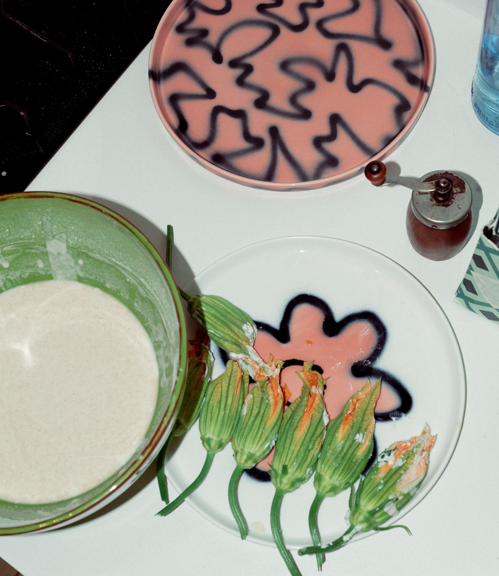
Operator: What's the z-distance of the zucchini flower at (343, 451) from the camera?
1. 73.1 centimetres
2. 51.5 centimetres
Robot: 1. 73.1 centimetres
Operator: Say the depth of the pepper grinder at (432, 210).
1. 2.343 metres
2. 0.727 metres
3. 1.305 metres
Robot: 2. 0.727 metres
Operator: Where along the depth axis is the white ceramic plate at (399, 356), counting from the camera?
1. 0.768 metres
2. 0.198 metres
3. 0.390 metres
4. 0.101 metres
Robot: 1. 0.768 metres
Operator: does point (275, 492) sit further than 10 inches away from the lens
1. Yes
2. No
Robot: 1. Yes
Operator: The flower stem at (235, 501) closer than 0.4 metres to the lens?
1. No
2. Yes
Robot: 1. No
